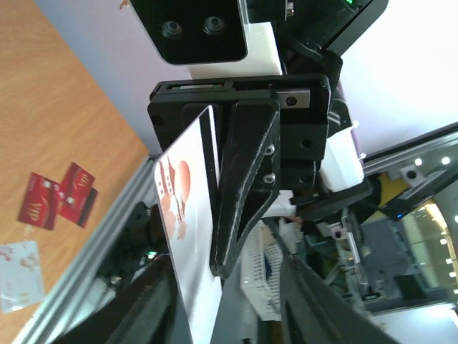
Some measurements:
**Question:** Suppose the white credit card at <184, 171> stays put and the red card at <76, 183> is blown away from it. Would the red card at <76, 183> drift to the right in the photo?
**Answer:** no

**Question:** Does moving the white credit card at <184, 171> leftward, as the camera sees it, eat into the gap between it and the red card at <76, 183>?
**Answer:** yes

